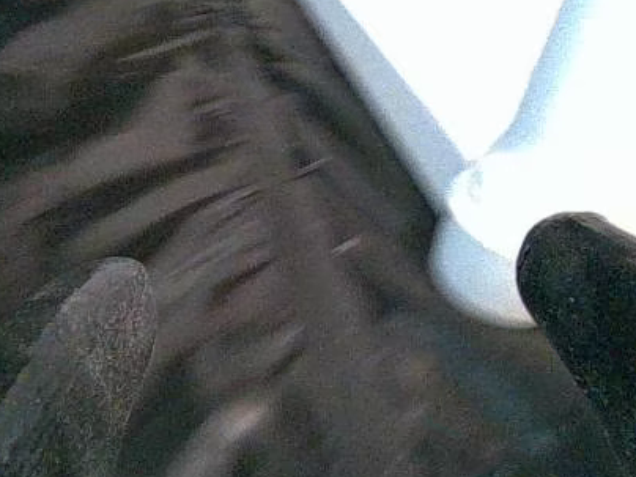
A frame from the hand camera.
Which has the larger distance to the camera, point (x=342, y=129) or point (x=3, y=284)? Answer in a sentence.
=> Between point (x=342, y=129) and point (x=3, y=284), the greater distance from the camera belongs to point (x=342, y=129).
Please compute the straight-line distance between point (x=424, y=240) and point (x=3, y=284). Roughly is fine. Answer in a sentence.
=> The straight-line distance between point (x=424, y=240) and point (x=3, y=284) is 6 inches.
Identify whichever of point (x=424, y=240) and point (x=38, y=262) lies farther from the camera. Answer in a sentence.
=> Looking at point (x=424, y=240) and point (x=38, y=262), the one further back is point (x=424, y=240).
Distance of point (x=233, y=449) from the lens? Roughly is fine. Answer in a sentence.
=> The range from the camera to point (x=233, y=449) is 7 inches.
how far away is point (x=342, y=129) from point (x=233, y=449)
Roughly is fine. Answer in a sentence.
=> From point (x=233, y=449) to point (x=342, y=129) it is 6 inches.
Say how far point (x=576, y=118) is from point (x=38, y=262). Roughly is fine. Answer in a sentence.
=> Between point (x=576, y=118) and point (x=38, y=262), the distance is 7 inches.
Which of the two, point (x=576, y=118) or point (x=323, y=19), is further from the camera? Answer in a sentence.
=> Seen from the camera, of point (x=576, y=118) and point (x=323, y=19) the further one is point (x=323, y=19).
